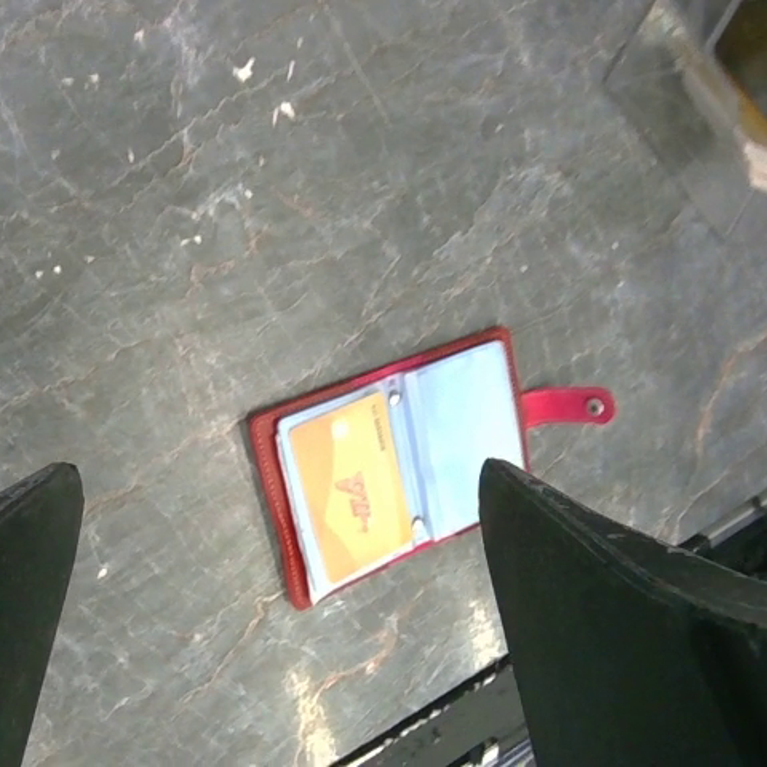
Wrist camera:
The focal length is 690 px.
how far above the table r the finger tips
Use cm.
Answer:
16.3 cm.
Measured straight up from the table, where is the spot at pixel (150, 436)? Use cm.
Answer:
0.0 cm.
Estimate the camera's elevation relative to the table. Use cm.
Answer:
29.5 cm.
